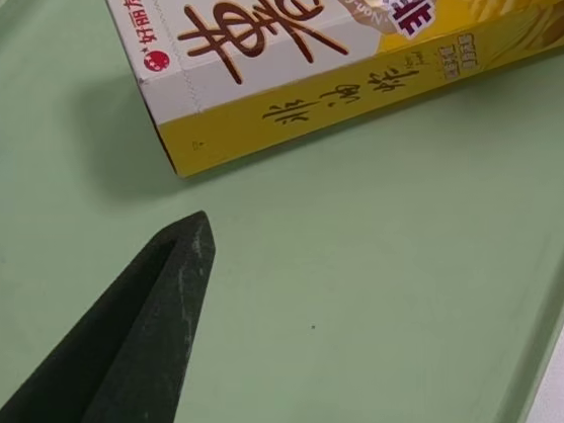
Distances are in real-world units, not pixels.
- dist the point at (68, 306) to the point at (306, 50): 13.0cm.
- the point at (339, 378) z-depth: 24.2cm.
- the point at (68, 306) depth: 26.1cm.
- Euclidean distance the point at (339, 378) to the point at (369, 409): 1.6cm.
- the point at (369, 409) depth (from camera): 23.7cm.
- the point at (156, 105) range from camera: 23.0cm.
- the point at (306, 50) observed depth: 23.4cm.
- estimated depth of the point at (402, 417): 23.4cm.
